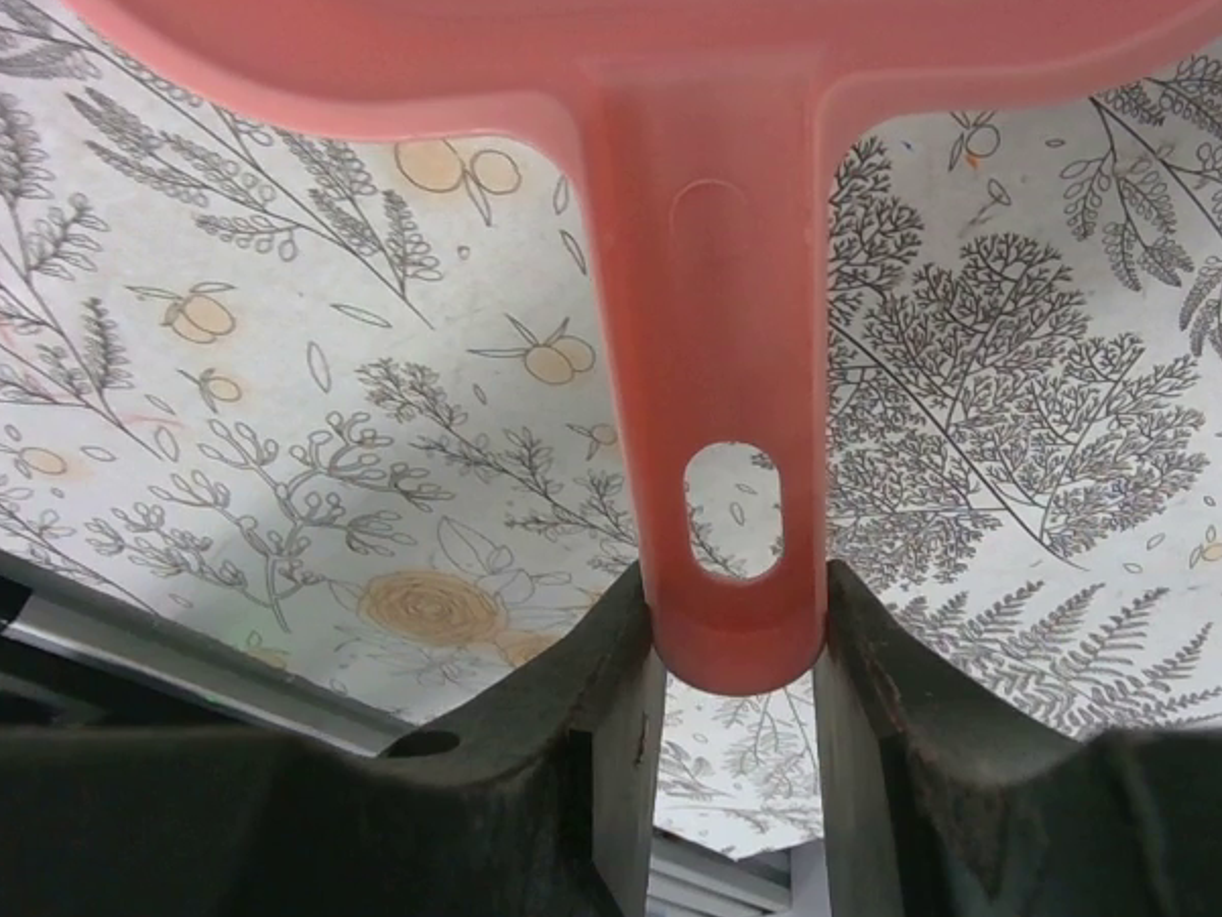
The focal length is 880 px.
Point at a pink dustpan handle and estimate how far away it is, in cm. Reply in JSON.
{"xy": [708, 175], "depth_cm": 9.0}
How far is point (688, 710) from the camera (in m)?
0.30
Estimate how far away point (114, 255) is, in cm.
15.9
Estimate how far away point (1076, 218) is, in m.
0.16
